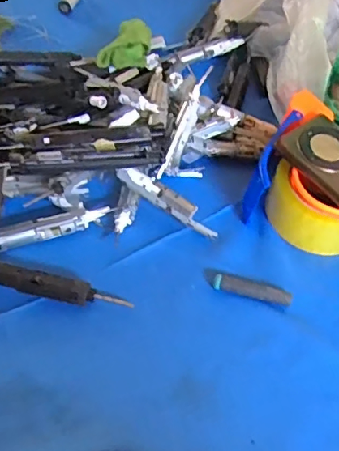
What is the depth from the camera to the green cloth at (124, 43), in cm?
62.5
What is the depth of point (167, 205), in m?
0.482
